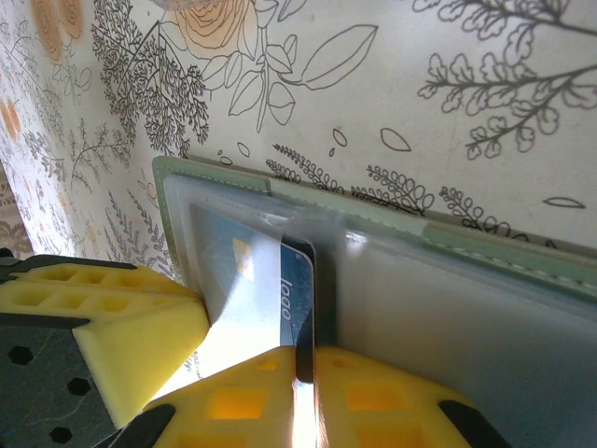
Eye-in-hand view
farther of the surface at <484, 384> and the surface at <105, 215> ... surface at <105, 215>
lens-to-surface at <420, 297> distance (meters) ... 0.069
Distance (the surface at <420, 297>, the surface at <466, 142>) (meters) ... 0.029
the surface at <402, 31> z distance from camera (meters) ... 0.062
